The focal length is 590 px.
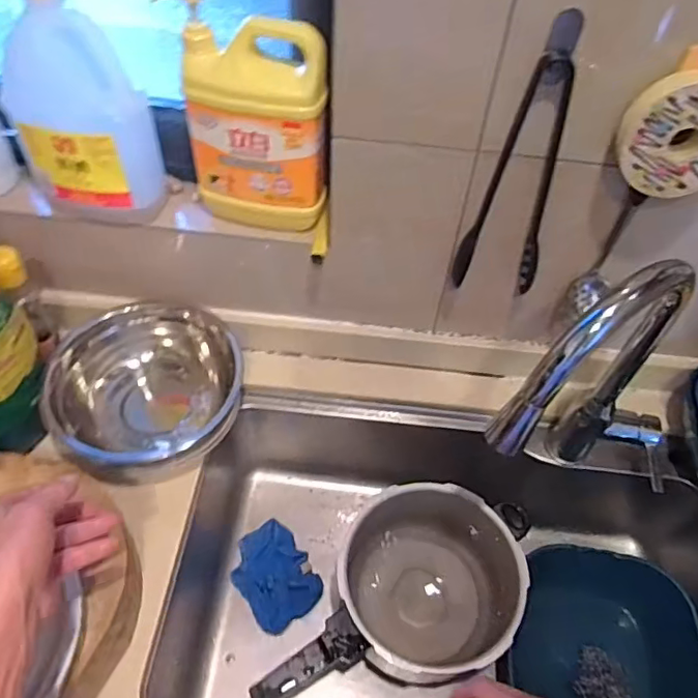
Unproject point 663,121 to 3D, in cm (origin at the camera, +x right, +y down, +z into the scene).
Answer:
(27.1, -19.5, 50.8)

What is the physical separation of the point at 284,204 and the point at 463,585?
0.56m

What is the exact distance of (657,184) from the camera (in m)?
0.55

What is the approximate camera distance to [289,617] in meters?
0.80

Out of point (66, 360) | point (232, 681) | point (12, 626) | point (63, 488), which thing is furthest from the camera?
point (232, 681)

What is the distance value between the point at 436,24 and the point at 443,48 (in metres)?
0.02

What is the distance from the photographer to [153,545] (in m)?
0.68

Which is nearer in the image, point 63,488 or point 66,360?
point 63,488

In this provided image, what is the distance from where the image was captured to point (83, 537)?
0.49 meters

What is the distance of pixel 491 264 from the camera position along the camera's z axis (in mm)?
711

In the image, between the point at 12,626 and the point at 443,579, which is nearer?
the point at 12,626

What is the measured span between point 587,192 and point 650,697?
66.4 centimetres

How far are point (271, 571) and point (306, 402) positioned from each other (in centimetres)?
24.9

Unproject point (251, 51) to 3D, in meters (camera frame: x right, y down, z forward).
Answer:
(-0.094, -0.285, 0.580)

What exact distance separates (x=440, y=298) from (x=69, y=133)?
1.496 ft

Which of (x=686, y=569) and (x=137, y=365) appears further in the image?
(x=686, y=569)

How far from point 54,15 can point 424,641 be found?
83.4 cm

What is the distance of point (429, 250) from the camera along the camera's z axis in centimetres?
69.8

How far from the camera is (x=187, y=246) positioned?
0.93 metres

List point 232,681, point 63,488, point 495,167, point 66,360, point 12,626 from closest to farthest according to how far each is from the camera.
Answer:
point 12,626, point 63,488, point 495,167, point 66,360, point 232,681

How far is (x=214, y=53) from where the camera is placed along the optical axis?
580 mm

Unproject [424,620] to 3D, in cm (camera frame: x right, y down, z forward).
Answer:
(10.4, 37.8, 79.6)

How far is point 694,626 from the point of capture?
738mm
